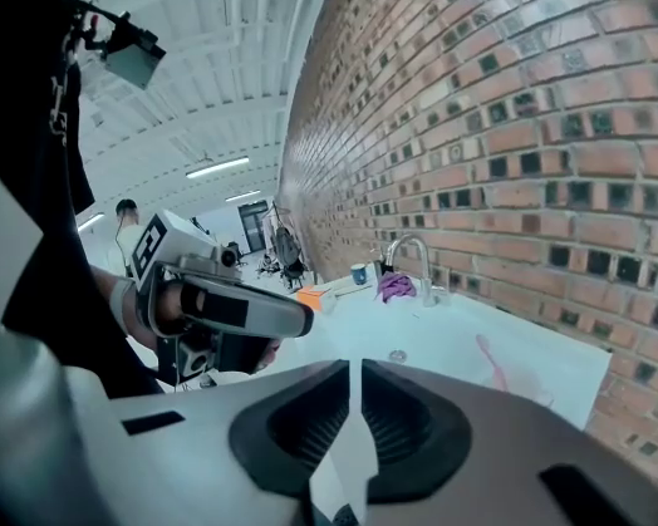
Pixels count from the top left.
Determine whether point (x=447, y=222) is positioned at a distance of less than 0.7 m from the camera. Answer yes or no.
yes
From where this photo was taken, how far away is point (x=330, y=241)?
about 1.79 m
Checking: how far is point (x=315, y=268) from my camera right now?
about 2.96 m
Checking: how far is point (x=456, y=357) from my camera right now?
about 0.35 m
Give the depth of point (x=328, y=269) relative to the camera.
about 2.22 m
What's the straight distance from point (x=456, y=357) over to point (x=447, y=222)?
about 0.37 m
